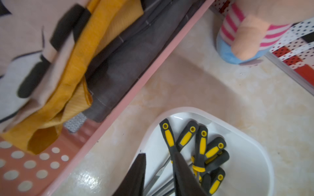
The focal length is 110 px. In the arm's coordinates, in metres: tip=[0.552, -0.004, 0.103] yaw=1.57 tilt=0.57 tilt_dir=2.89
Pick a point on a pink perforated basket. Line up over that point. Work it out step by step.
Pink perforated basket: at (136, 88)
Going straight down, the gripper lands at: (150, 134)
Offset right in the image ≈ -0.020 m
Offset up in the image ≈ 0.057 m
Image right, in the arm's axes = (cos(yaw), sin(yaw)) = (cos(1.57), sin(1.57)) = (0.001, 1.000)
Image up, in the arm's axes = (-sin(yaw), cos(yaw)) = (-1.000, 0.001)
Move = offset right × image right + offset up × image up = -0.020 × (0.001, 1.000) + 0.057 × (-1.000, 0.001) = (-0.057, -0.020) m
Target = tip + move = (0.552, -0.004) + (-0.057, -0.020) = (0.495, -0.024) m
Length of the move = √((-0.057)² + (-0.020)²) = 0.060 m
Lined up before the move (within 0.02 m)? 0.060 ≥ 0.02, so no
